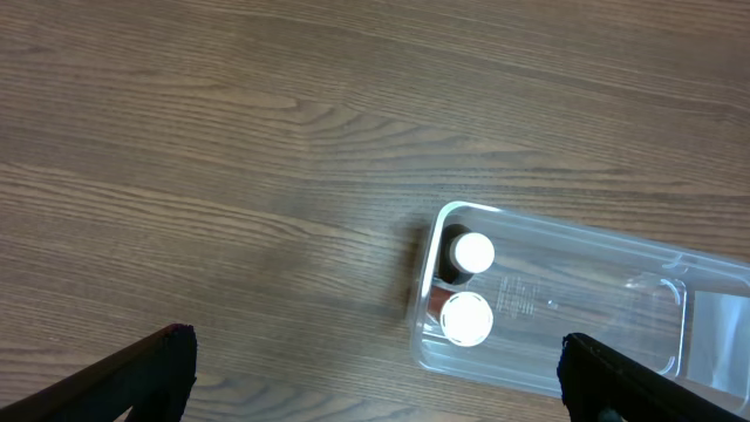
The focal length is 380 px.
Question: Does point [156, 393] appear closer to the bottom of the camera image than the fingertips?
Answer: Yes

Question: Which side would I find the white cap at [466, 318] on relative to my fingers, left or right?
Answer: Right

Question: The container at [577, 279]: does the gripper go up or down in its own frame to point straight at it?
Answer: Down

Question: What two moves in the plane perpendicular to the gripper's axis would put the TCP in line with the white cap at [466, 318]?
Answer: Right 58 mm, down 96 mm

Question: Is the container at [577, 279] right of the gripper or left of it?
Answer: Right

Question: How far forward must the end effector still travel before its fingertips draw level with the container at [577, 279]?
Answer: About 258 mm

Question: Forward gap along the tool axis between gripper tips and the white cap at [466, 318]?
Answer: About 118 mm

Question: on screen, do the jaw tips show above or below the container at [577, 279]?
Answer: Below

